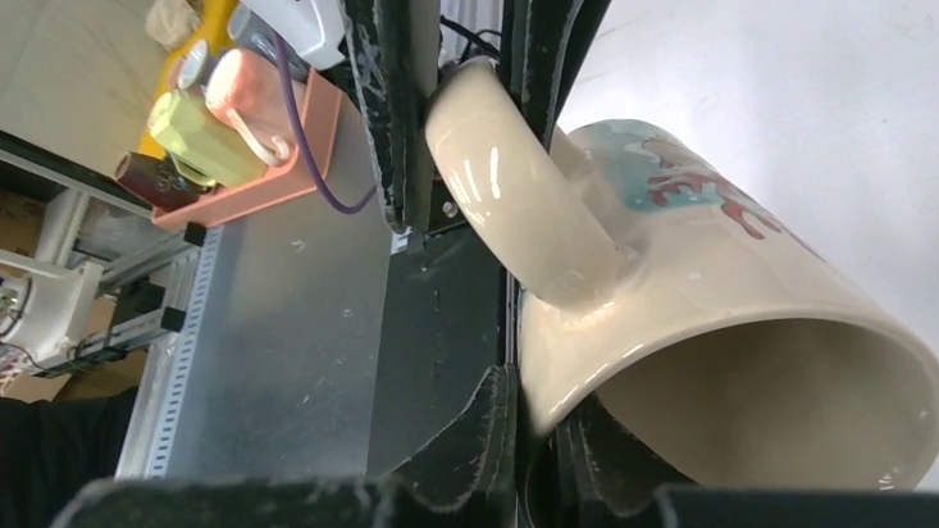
For the mug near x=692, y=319 versus the handle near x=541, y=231 in the camera frame, the vertical direction is down.
For the mug to be centred across the width of the image, it must move to the left.
Moving the handle over to the mug requires a horizontal shift in the frame to the right.
